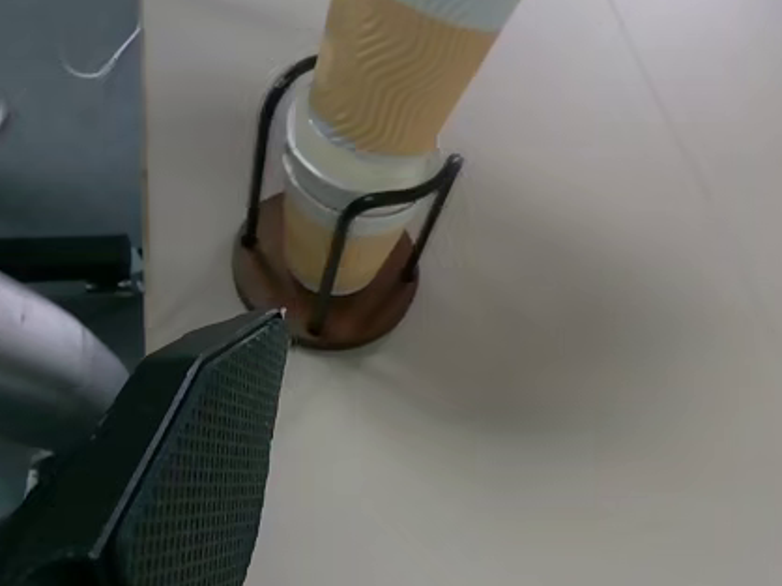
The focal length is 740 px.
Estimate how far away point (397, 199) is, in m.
0.309
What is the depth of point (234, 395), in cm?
8.3
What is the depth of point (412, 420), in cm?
37.5
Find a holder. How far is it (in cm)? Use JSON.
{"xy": [322, 321], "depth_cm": 36.9}
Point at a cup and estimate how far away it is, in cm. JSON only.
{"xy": [423, 2], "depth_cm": 25.3}
